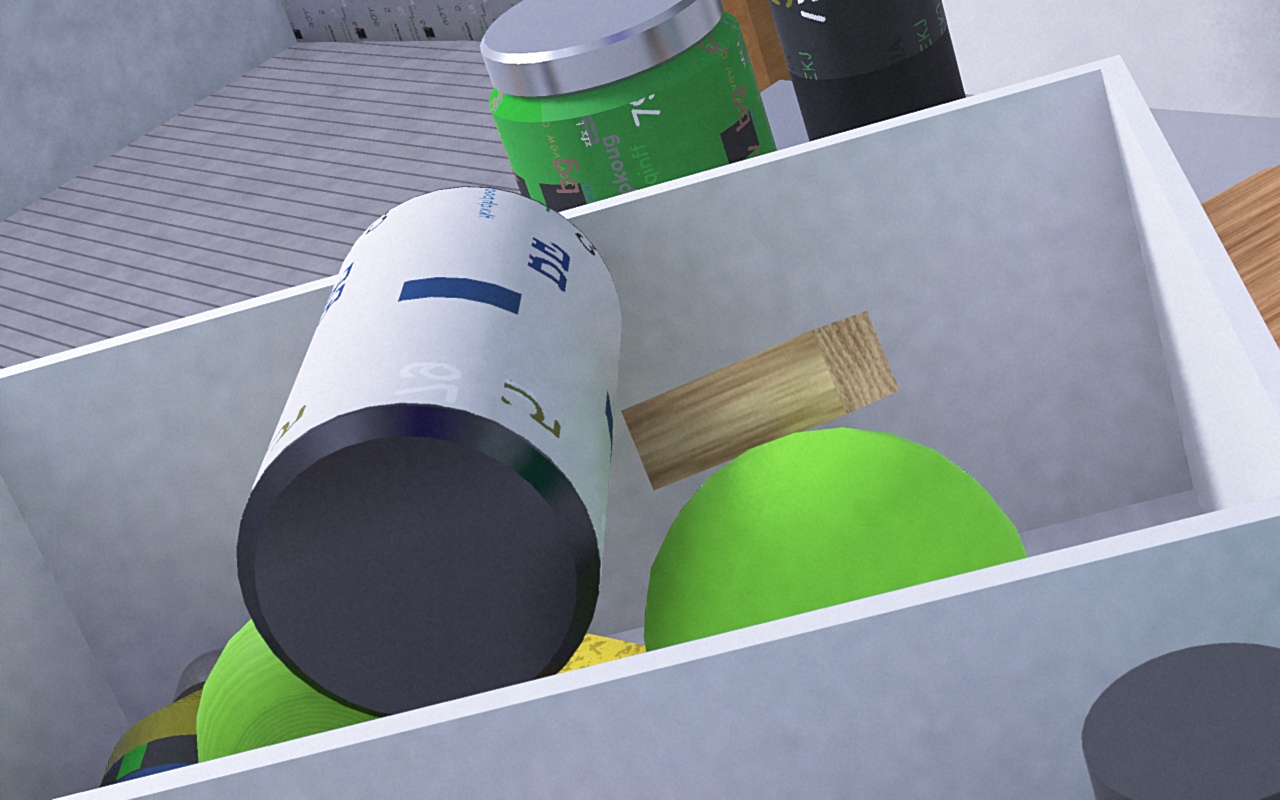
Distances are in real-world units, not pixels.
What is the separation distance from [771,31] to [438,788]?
5.405 ft

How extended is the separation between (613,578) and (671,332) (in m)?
0.07

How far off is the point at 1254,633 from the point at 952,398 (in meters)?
0.21

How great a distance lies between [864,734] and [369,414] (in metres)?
0.10

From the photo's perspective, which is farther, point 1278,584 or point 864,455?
point 864,455

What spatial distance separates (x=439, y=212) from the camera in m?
0.47

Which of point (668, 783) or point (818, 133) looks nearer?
point (668, 783)

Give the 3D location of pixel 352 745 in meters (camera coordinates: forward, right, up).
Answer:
(0.354, -0.047, -0.056)

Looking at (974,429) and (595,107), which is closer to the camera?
(974,429)

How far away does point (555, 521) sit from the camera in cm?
38.6

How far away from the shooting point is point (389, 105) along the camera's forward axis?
4.14 metres

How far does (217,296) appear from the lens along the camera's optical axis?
3.54 meters

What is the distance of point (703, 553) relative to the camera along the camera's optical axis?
411mm

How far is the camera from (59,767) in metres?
0.55

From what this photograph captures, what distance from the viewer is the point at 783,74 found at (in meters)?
1.97

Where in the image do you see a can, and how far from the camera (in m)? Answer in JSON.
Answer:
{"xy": [441, 460], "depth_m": 0.381}

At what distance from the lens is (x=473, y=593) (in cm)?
39.2

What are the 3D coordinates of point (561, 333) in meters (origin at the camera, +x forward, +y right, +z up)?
(0.434, -0.016, 0.013)
